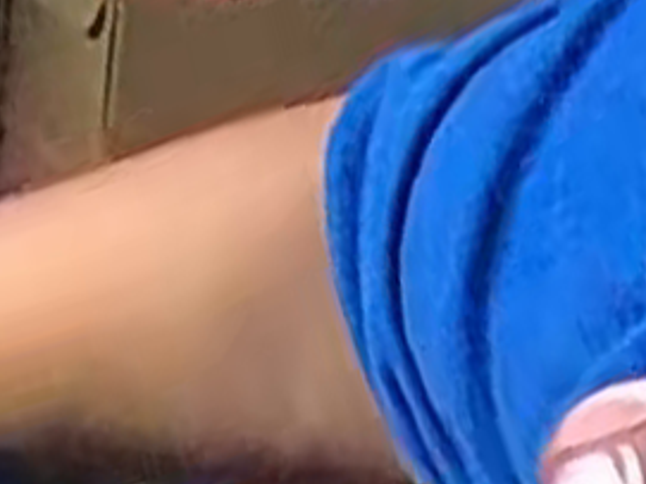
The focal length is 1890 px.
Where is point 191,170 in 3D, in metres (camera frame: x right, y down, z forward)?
(-0.031, -0.017, 0.439)

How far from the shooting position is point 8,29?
1233 millimetres

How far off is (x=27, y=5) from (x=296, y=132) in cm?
80.8

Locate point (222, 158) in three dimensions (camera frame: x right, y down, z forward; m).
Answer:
(-0.023, -0.019, 0.439)

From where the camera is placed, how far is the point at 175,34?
1.095m

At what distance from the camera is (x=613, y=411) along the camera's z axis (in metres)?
0.231

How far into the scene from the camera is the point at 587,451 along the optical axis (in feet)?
0.751

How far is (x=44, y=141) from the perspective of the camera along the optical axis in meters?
1.245

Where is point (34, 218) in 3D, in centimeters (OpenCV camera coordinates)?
(-7.1, -0.6, 45.8)

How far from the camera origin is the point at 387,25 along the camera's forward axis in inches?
47.99

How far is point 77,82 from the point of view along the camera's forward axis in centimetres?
122.0

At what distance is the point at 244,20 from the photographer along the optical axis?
111.8 centimetres

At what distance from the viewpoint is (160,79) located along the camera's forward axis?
1106 mm
